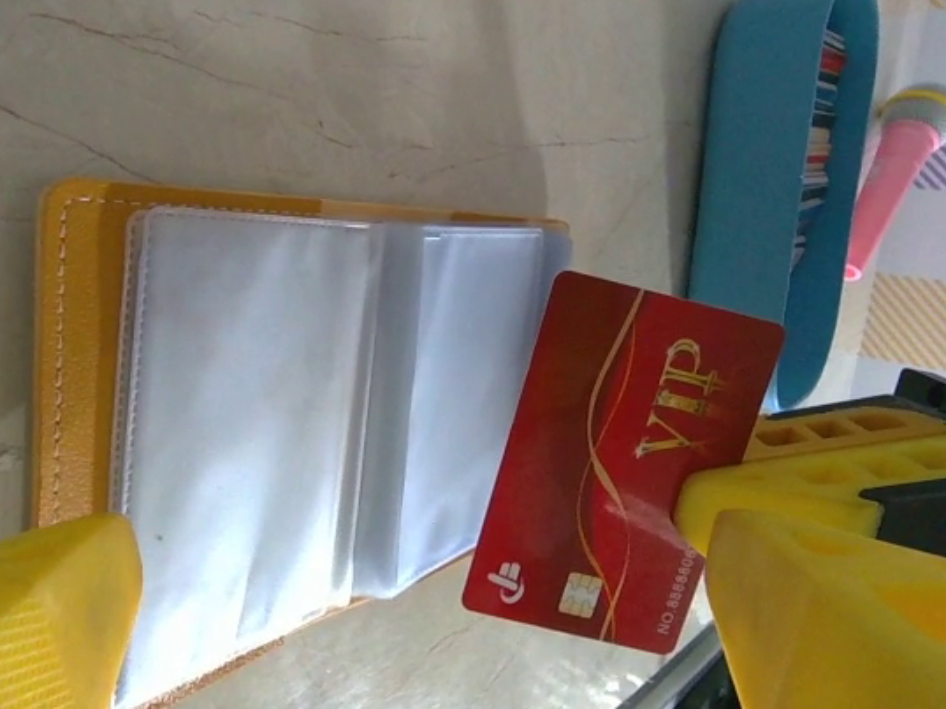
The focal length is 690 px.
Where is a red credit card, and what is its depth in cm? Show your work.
Pixel: (646, 384)
Opposite edges: (574, 632), (672, 298)
Apparent span = sqrt((672 - 574)^2 + (632 - 298)^2) = 348 px
Physical span ≈ 8.4 cm
Depth = focal length * physical span / apparent span = 690 * 8.4 / 348 = 16.7 cm
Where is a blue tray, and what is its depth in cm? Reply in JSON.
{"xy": [767, 57], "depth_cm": 27.0}
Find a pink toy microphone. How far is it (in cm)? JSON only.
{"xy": [924, 111], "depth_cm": 52.0}
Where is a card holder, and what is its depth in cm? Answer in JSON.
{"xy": [322, 370], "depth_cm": 15.3}
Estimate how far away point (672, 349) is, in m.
0.155
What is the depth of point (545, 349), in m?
0.157
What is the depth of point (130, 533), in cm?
9.2
